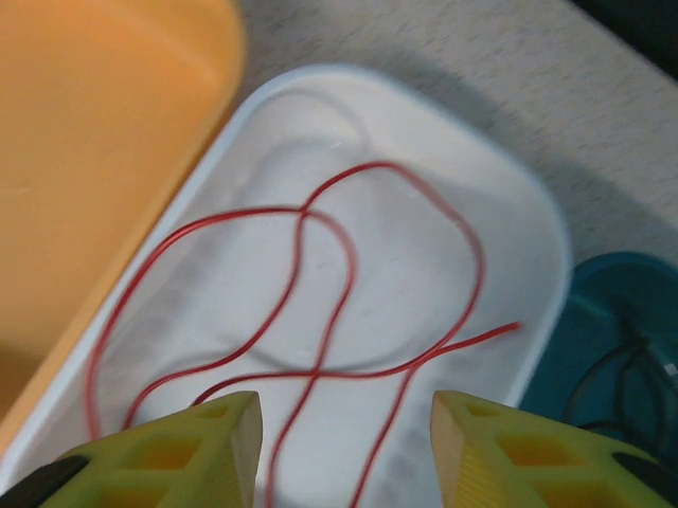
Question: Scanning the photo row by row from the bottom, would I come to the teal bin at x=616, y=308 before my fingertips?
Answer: no

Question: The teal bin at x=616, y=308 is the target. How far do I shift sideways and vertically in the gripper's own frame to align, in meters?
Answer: 0.163 meters right, then 0.063 meters down

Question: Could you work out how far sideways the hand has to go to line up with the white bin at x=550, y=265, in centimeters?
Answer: 9.4 centimeters right

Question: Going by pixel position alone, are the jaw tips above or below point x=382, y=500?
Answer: above

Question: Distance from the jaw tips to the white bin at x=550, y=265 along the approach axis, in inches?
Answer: 3.9 inches

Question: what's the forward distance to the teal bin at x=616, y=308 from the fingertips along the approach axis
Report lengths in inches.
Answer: 5.5 inches

